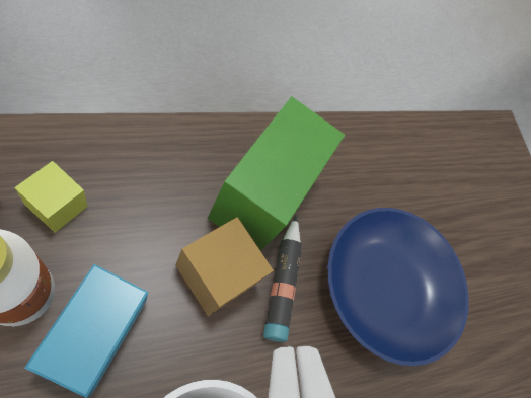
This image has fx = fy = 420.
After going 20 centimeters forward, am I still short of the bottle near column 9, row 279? no
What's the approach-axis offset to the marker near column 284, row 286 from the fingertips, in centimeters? That'd be 14.9 centimeters.
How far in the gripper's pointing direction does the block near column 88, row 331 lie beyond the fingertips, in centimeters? The block near column 88, row 331: 8.6 centimeters.
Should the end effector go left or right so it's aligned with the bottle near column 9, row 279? Confirmed: left.
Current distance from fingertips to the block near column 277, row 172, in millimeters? My estimate: 159 millimeters.
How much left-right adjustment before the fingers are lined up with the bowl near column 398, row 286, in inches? Something like 4.3 inches right.
